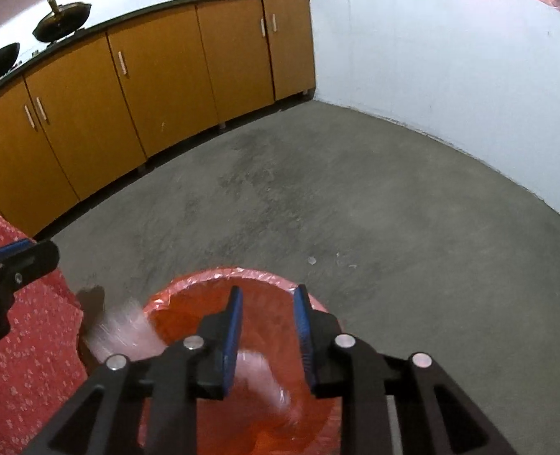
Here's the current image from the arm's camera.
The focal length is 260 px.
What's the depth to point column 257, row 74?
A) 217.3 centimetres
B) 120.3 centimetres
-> B
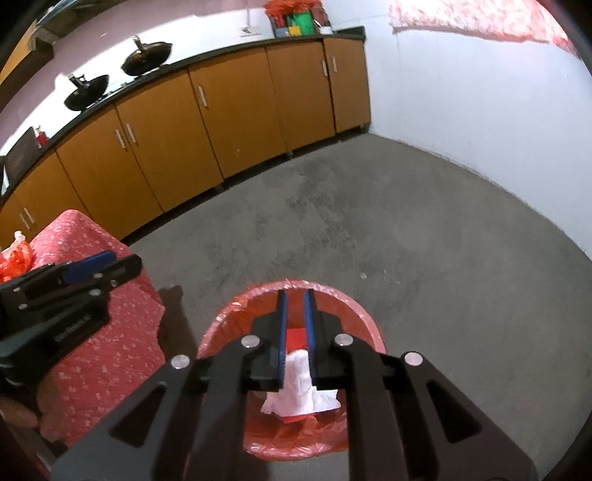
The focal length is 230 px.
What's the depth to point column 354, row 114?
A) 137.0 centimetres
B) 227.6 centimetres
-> A
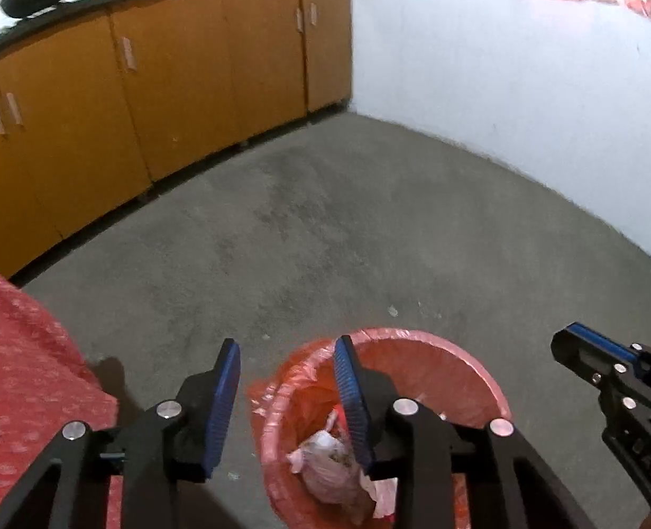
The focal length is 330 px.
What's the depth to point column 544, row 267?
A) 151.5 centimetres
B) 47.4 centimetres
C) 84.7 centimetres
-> C
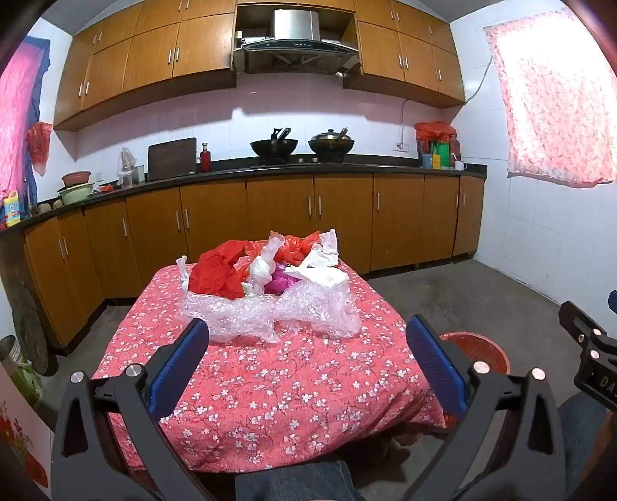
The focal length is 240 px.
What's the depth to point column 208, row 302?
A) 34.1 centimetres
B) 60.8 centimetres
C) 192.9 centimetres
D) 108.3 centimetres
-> A
